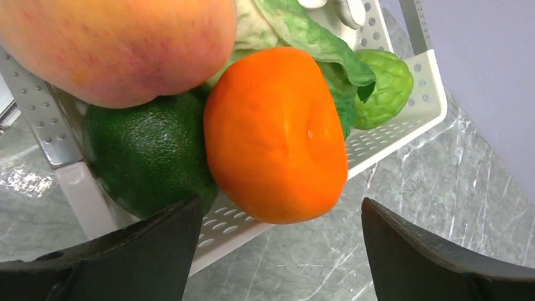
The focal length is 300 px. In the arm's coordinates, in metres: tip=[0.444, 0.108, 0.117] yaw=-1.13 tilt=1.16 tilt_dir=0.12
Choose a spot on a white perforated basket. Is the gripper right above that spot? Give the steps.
White perforated basket: at (50, 108)
Going straight down, the gripper lands at: (281, 203)
Offset right in the picture ≈ -0.096 m
Offset up in the picture ≈ 0.032 m
Picture right, in the arm's axes = (cos(yaw), sin(yaw)) = (cos(-1.13), sin(-1.13)) = (0.427, -0.904)
Picture up, in the arm's axes = (-sin(yaw), cos(yaw)) = (0.904, 0.427)
Move = offset right × picture right + offset up × picture up = -0.096 × (0.427, -0.904) + 0.032 × (0.904, 0.427) = (-0.012, 0.100) m
Target = tip + move = (0.444, 0.108) + (-0.012, 0.100) = (0.432, 0.208) m
Length of the move = √((-0.012)² + 0.100²) = 0.101 m
Lined up (within 0.02 m)? 0.101 ≥ 0.02, so no
